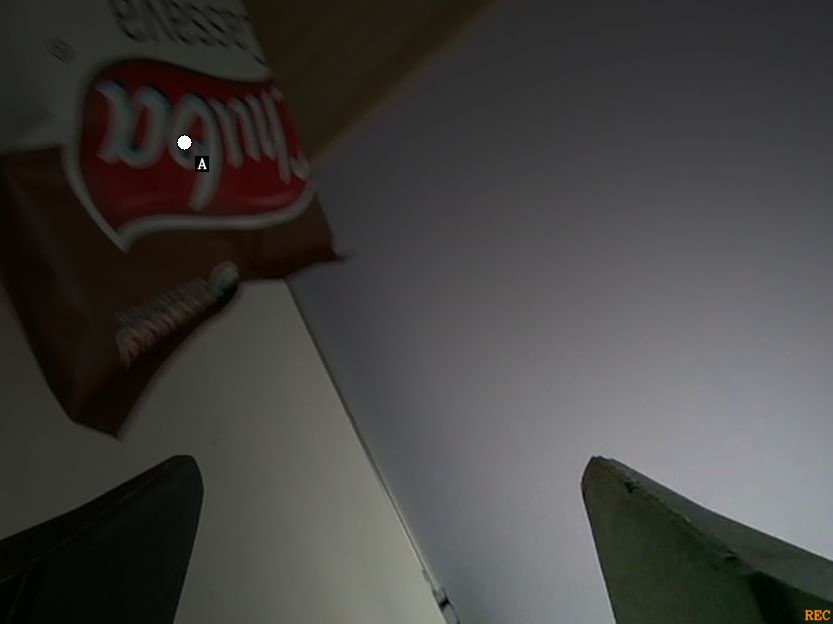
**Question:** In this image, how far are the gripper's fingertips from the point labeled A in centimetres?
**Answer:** approximately 13.0 centimeters

